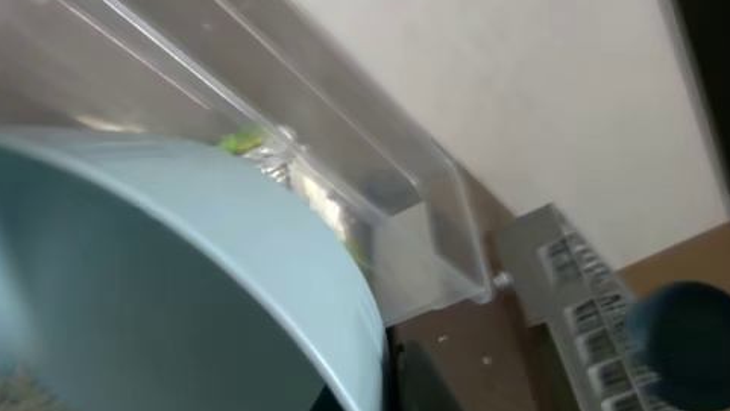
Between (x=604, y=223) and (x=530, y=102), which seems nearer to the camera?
(x=530, y=102)

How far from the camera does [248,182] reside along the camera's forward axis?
0.095 meters

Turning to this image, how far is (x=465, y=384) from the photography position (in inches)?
17.26

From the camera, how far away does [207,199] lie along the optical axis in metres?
0.078

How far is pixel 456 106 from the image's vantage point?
0.703m

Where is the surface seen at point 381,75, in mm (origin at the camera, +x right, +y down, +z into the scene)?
(22, -172, 643)

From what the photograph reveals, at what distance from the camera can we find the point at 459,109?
0.710 m

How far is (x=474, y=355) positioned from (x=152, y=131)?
1.173ft

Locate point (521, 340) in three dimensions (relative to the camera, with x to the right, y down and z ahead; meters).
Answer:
(0.195, 0.168, 0.612)

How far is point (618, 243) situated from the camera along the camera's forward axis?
1.090 meters

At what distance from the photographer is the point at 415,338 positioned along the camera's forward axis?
407mm

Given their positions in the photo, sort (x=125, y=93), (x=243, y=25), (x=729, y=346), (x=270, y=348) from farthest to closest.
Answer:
(x=729, y=346) → (x=243, y=25) → (x=125, y=93) → (x=270, y=348)

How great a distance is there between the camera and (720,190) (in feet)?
3.241

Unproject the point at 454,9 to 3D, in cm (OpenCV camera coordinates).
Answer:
(10.8, -23.6, 58.2)

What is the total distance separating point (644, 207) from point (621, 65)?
1.367 ft

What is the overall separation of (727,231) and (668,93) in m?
0.533

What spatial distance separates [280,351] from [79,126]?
0.625ft

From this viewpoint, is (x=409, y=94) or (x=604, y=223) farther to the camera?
(x=604, y=223)

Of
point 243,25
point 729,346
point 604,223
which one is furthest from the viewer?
point 604,223

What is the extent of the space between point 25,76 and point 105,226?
167mm

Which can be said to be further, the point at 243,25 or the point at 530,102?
the point at 530,102

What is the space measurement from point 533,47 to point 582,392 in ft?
1.441

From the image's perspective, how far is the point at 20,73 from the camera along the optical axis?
23.6cm
